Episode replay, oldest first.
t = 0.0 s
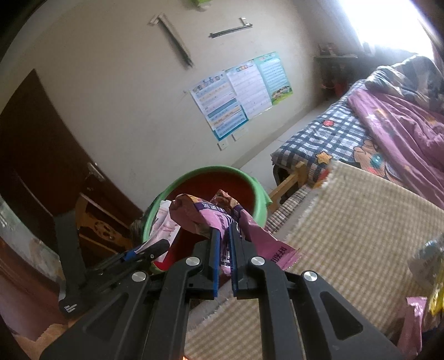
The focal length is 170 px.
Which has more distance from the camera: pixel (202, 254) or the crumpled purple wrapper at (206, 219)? The crumpled purple wrapper at (206, 219).
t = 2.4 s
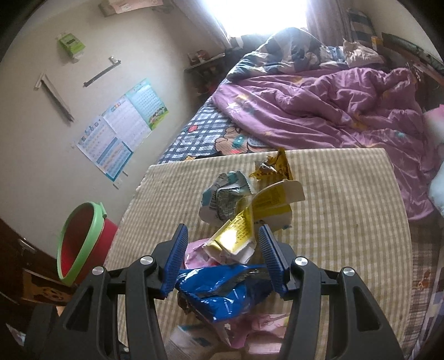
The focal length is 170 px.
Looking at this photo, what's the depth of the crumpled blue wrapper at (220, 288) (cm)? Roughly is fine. ~11 centimeters.
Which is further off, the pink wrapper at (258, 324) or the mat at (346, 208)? The mat.
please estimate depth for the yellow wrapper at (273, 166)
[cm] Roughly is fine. ~24 centimeters.
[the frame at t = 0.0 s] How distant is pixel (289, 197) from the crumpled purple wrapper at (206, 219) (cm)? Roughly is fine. ~74 centimeters.
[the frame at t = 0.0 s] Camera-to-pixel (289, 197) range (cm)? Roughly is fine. ~78 centimeters.
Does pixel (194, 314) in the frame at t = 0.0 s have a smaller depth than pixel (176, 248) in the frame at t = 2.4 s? Nope.
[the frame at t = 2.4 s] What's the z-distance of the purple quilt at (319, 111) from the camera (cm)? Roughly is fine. ~69 centimeters.
